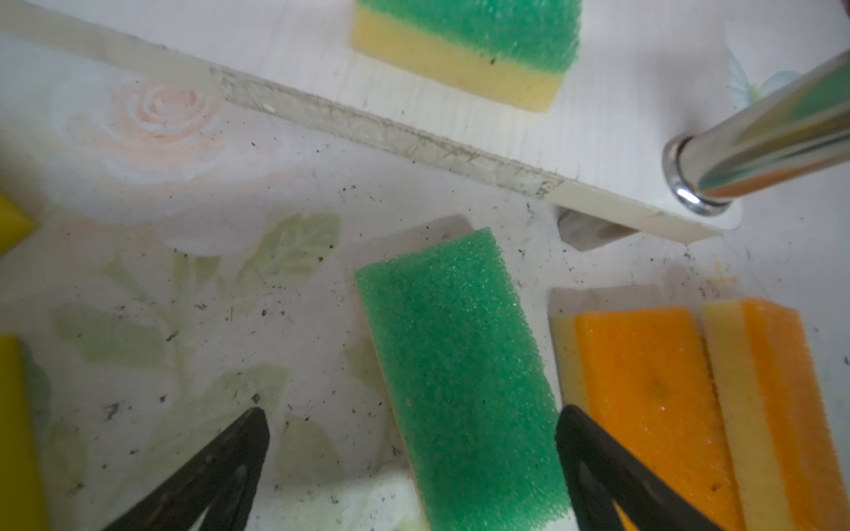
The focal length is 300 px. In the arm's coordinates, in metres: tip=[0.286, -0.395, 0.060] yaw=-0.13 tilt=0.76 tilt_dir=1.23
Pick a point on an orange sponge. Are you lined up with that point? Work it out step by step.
Orange sponge: at (633, 363)
Going straight down, the gripper lands at: (399, 412)
Error right in the picture: about 0.110 m
Error up in the picture: about 0.014 m
Picture right, in the arm's axes = (cos(yaw), sin(yaw)) = (cos(-0.13), sin(-0.13)) = (0.992, -0.130)
Picture up, in the arm's axes = (-sin(yaw), cos(yaw)) = (0.130, 0.992)
Move = error right * picture right + error up * picture up = 0.110 * (0.992, -0.130) + 0.014 * (0.130, 0.992) = (0.111, 0.000) m
Goal = tip + move = (0.286, -0.395) + (0.111, 0.000) = (0.397, -0.395) m
Length of the move = sqrt(0.111^2 + 0.000^2) = 0.111 m
Lined up (within 0.02 m)? 0.111 >= 0.02, so no
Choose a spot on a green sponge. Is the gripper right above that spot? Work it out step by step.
Green sponge: at (461, 366)
Going straight down, the gripper lands at: (399, 412)
Error right in the picture: about 0.026 m
Error up in the picture: about 0.016 m
Picture right, in the arm's axes = (cos(yaw), sin(yaw)) = (cos(-0.13), sin(-0.13)) = (0.992, -0.130)
Picture up, in the arm's axes = (-sin(yaw), cos(yaw)) = (0.130, 0.992)
Move = error right * picture right + error up * picture up = 0.026 * (0.992, -0.130) + 0.016 * (0.130, 0.992) = (0.028, 0.012) m
Goal = tip + move = (0.286, -0.395) + (0.028, 0.012) = (0.314, -0.383) m
Length of the move = sqrt(0.028^2 + 0.012^2) = 0.030 m
Lined up (within 0.02 m)? 0.030 >= 0.02, so no
